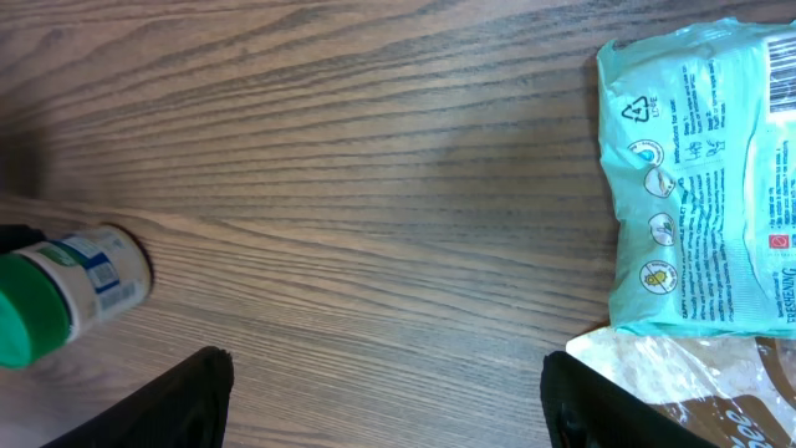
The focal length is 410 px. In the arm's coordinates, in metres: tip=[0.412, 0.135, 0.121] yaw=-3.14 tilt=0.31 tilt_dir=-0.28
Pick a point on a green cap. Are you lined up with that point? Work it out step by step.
Green cap: at (34, 317)
Where the gripper would land: (467, 211)
Error right in the image: about -0.223 m
Error up in the image: about -0.062 m
Image right, in the arm's axes = (cos(yaw), sin(yaw)) = (cos(-3.14), sin(-3.14)) = (-1.000, -0.002)
Image up, in the arm's axes = (-sin(yaw), cos(yaw)) = (0.002, -1.000)
Move = error right * image right + error up * image up = -0.223 * (-1.000, -0.002) + (-0.062) * (0.002, -1.000) = (0.223, 0.062) m
Target = tip + move = (0.412, 0.135) + (0.223, 0.062) = (0.635, 0.197) m
Distance to move = sqrt(0.223^2 + 0.062^2) = 0.231 m
Lined up (within 0.02 m)? 0.231 >= 0.02, so no
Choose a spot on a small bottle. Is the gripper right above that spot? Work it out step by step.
Small bottle: at (76, 279)
Where the gripper would land: (467, 211)
Error right in the image: about -0.227 m
Error up in the image: about -0.053 m
Image right, in the arm's axes = (cos(yaw), sin(yaw)) = (cos(-3.14), sin(-3.14)) = (-1.000, -0.002)
Image up, in the arm's axes = (-sin(yaw), cos(yaw)) = (0.002, -1.000)
Move = error right * image right + error up * image up = -0.227 * (-1.000, -0.002) + (-0.053) * (0.002, -1.000) = (0.227, 0.053) m
Target = tip + move = (0.412, 0.135) + (0.227, 0.053) = (0.639, 0.188) m
Distance to move = sqrt(0.227^2 + 0.053^2) = 0.233 m
Lined up (within 0.02 m)? 0.233 >= 0.02, so no
